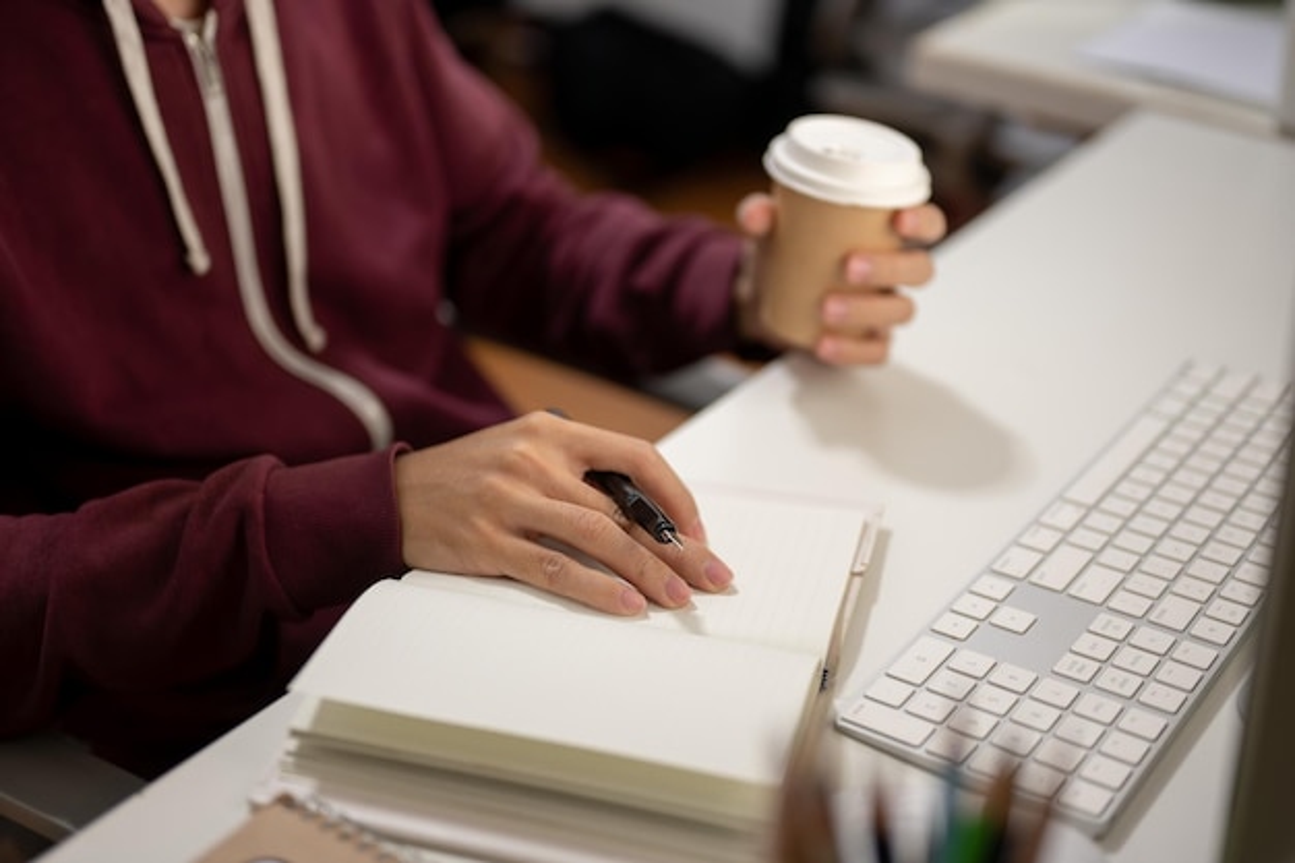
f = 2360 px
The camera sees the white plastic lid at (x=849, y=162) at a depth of 1158 millimetres.
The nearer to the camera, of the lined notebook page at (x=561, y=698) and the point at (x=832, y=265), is the lined notebook page at (x=561, y=698).
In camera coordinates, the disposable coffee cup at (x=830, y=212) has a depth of 1179 millimetres.
